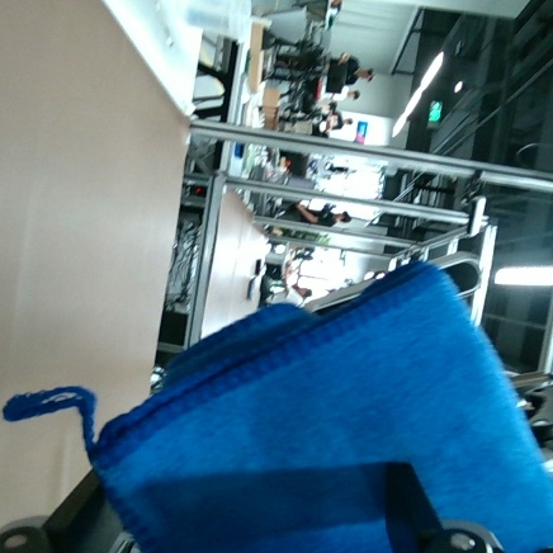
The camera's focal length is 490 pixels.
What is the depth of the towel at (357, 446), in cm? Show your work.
Physical size ≈ 12.1 cm
Edge pixels: (122, 518), (515, 398)
Size in pixels = √((515 - 122)² + (518 - 398)²) = 411 px
Depth = focal length · physical size / size in pixels = 490 · 12.1 / 411 = 14.4 cm
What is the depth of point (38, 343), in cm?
82.4
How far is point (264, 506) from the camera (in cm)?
14.4
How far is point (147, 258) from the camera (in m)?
1.347
